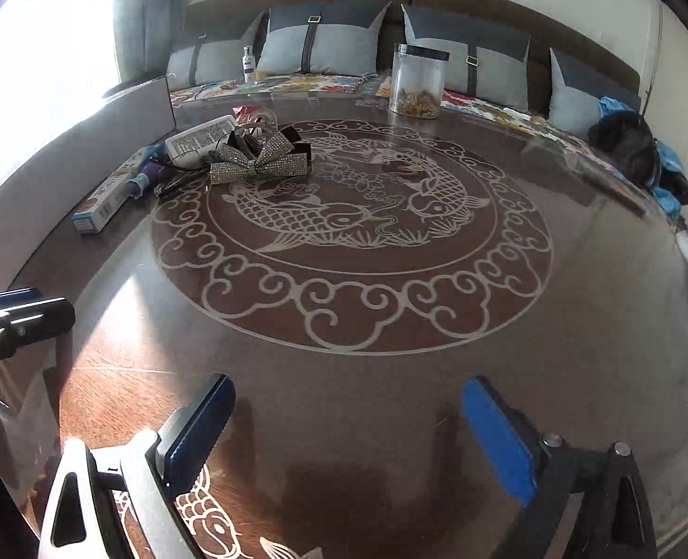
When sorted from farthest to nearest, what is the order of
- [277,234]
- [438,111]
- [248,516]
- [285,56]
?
[285,56] → [438,111] → [277,234] → [248,516]

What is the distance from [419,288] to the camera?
0.528 feet

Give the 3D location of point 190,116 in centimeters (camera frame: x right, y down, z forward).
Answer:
(-28.8, -31.2, 42.4)

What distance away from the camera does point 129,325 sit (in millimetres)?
138

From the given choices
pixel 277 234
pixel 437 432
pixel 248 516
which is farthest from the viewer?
pixel 277 234

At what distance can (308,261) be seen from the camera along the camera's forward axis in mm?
173

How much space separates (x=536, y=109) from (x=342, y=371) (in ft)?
4.778

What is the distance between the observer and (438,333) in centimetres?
14.2

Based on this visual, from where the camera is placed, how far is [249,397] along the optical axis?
0.383 ft

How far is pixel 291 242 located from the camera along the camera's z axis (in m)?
0.183

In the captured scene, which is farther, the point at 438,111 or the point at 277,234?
the point at 438,111

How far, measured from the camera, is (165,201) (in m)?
0.223

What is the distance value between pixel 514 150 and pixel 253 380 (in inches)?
16.93

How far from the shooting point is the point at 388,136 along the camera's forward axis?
1.034 feet

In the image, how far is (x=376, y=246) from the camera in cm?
18.3

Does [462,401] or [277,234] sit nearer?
[462,401]

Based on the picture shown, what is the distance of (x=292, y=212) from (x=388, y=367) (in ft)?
0.430

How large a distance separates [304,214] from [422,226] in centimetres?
8.4

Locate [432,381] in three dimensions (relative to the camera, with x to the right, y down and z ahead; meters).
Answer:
(0.042, 0.047, 0.124)

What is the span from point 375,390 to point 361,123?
1.118ft

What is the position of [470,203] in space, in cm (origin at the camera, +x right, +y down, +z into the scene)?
(10.8, -6.6, 22.4)

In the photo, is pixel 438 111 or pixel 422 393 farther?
pixel 438 111

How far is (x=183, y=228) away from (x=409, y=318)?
17.5 centimetres
